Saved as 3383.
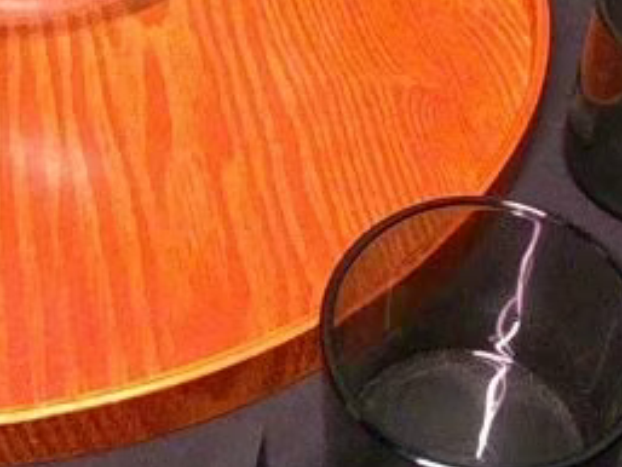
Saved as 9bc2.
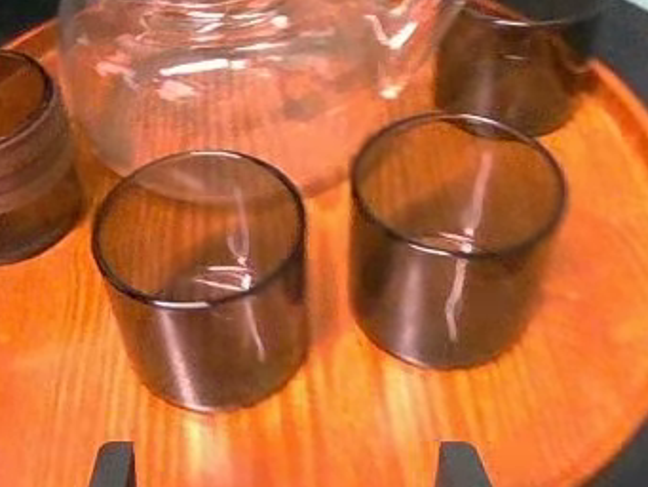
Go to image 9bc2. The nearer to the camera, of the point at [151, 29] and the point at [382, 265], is the point at [382, 265].
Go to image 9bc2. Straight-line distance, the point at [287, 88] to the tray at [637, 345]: 15.2 centimetres.
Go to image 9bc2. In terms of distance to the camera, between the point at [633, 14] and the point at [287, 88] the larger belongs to the point at [633, 14].
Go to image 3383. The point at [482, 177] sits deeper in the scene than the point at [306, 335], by 3.9 centimetres.
